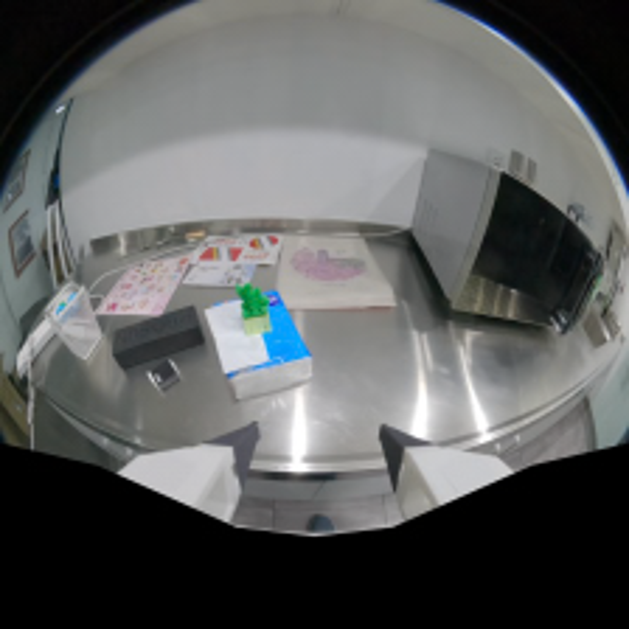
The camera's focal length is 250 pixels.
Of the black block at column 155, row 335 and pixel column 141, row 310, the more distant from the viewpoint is pixel column 141, row 310.
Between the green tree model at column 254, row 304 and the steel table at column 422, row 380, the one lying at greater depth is the steel table.
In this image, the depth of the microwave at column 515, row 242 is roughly 0.44 m.
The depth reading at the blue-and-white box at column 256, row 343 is 0.29 m.
